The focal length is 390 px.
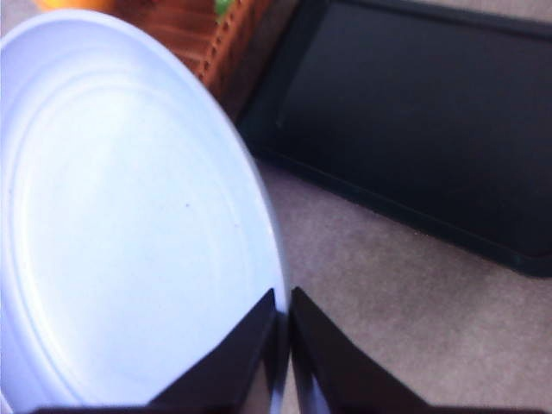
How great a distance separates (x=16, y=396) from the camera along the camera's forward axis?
19.6cm

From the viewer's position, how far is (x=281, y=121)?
32.9 cm

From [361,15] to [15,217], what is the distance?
28.9 cm

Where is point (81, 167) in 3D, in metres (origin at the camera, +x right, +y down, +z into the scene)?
(-0.093, -0.018, 0.181)

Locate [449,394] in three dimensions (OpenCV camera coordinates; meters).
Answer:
(0.101, 0.115, 0.237)

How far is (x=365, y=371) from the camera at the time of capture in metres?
0.075

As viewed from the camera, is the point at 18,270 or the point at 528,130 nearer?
the point at 18,270

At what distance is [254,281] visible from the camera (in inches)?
5.40

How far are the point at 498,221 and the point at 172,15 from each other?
358 mm

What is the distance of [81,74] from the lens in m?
0.164

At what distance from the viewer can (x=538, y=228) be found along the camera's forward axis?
0.780 feet

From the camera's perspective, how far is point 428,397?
24.2 cm

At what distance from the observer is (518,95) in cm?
26.1

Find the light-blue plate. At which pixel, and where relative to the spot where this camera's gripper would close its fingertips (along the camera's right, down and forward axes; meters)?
[122,224], offset (-0.073, -0.021, 0.051)

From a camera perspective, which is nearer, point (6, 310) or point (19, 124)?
point (19, 124)

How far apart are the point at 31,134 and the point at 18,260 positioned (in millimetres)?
69

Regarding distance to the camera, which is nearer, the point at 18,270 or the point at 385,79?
the point at 18,270
